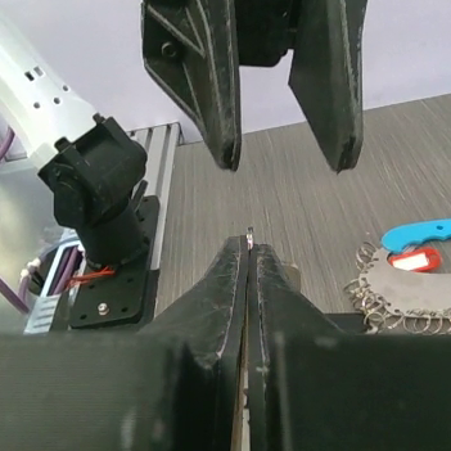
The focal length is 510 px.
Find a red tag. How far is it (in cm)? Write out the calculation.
Pixel: (413, 261)
Edges: (388, 259), (440, 259)
Size in the image = 440 - 388 = 52 px
True size ≈ 4.5 cm
Depth = focal length * true size / size in the image = 510 * 4.5 / 52 = 44.1 cm
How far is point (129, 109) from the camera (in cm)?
78.8
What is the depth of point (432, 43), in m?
0.753
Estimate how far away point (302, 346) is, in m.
0.034
